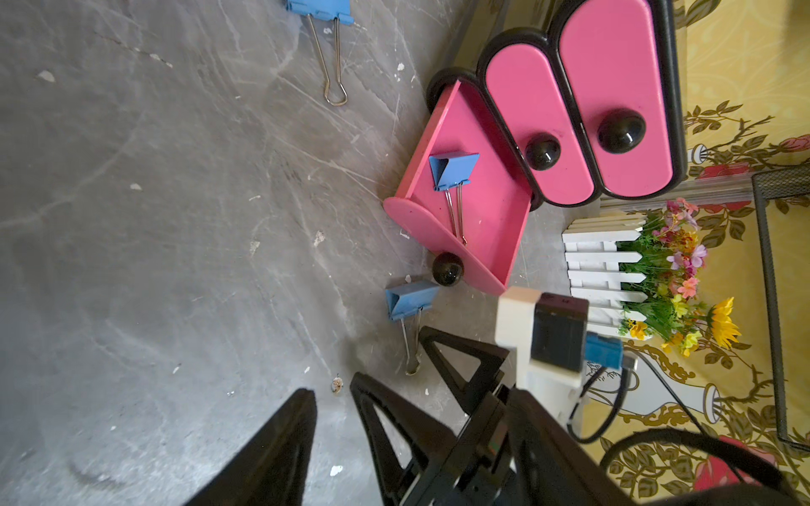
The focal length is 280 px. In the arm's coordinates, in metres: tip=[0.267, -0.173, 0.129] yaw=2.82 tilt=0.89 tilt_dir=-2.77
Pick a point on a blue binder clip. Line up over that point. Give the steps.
Blue binder clip: at (451, 165)
Where the gripper would land: (275, 336)
Gap right in the picture ≈ 0.145 m
Gap up in the picture ≈ 0.129 m
Picture right, in the arm's axes = (cos(yaw), sin(yaw)) = (cos(2.82), sin(2.82)) = (-0.949, 0.316)
Picture up, in the arm's axes = (-sin(yaw), cos(yaw)) = (-0.316, -0.949)
Move = gap right · picture right + gap up · picture up = 0.145 · (-0.949, 0.316) + 0.129 · (-0.316, -0.949) = (-0.178, -0.077) m
Goal = tip + move = (0.267, -0.173) + (-0.178, -0.077) = (0.089, -0.250) m
Distance to move = √((-0.178)² + (-0.077)²) = 0.194 m
Lined up already (within 0.02 m)? 0.194 ≥ 0.02, so no
